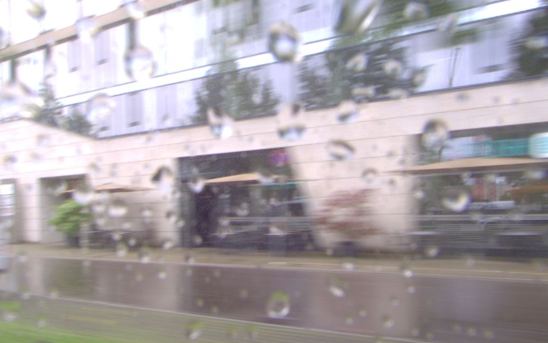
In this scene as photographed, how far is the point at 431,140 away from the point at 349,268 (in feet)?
17.5

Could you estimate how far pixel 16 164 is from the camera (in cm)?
2585

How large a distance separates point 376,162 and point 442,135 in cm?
214

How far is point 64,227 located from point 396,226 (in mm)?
14975

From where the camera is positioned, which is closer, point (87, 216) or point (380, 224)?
point (380, 224)

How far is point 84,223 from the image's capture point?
70.7ft

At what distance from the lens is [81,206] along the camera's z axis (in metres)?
21.9

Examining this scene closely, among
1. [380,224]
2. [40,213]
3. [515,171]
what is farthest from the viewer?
[40,213]

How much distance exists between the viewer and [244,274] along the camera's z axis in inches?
480

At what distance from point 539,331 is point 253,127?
37.2 feet

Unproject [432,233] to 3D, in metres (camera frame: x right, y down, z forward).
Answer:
(5.02, 1.90, 15.38)

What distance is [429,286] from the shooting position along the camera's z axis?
1000 centimetres

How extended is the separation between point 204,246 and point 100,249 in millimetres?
4633

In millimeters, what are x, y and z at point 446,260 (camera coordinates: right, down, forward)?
(4926, 2477, 13804)

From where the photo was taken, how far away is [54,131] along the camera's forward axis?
24328mm

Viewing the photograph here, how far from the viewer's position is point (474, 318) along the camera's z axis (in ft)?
23.8

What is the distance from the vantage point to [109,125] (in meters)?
22.8

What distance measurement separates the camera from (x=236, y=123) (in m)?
18.9

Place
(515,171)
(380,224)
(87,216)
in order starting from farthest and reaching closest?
(87,216), (380,224), (515,171)

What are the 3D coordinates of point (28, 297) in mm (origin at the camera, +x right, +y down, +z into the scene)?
(-4991, 2451, 9199)

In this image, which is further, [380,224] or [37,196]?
[37,196]

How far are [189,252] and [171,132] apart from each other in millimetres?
5252

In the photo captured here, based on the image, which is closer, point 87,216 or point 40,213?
point 87,216
